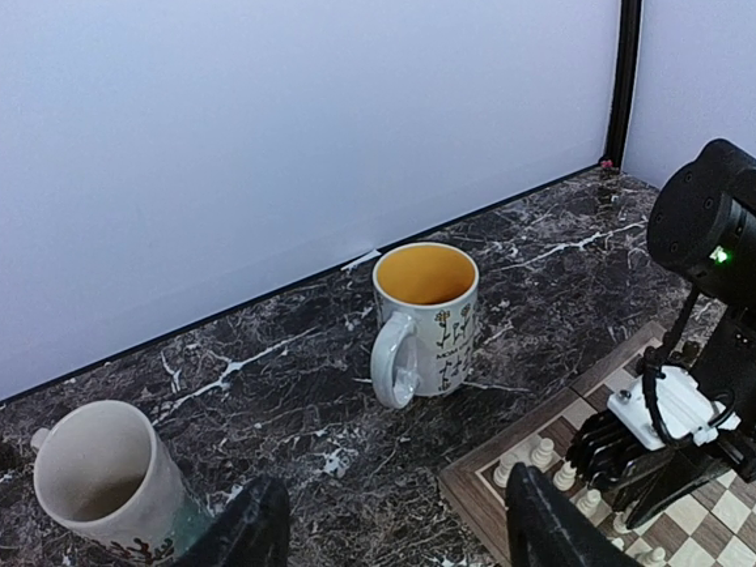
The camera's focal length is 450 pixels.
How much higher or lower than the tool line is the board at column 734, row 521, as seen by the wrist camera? Nudge it 0.196 m down.
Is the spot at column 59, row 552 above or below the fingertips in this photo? The spot at column 59, row 552 appears below the fingertips in the photo.
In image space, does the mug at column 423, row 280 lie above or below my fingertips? The mug at column 423, row 280 appears above the fingertips in the image.
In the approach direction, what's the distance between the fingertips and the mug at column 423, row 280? 0.302 m or so.
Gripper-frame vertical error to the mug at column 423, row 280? Move the gripper 0.100 m down.
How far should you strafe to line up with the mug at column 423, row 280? My estimate is 0.028 m right.
